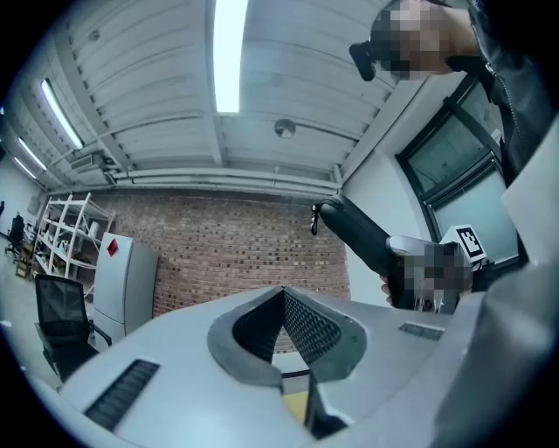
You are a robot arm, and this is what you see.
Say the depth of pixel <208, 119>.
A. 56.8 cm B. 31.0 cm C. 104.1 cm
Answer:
C
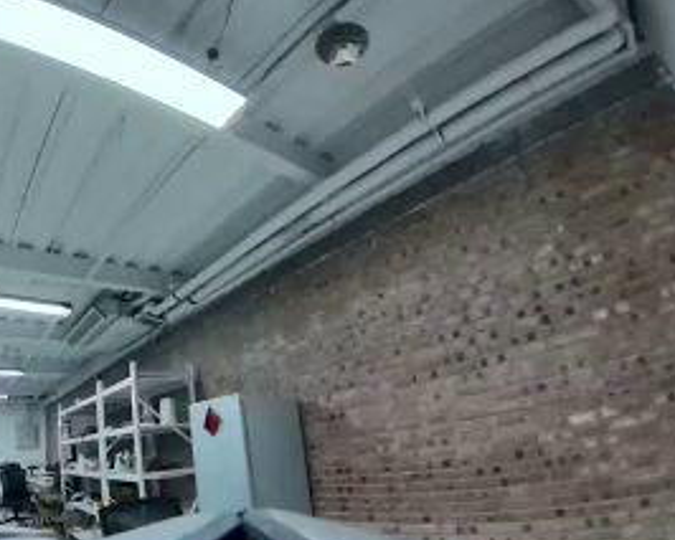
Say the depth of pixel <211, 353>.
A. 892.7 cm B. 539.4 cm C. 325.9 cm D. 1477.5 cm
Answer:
C
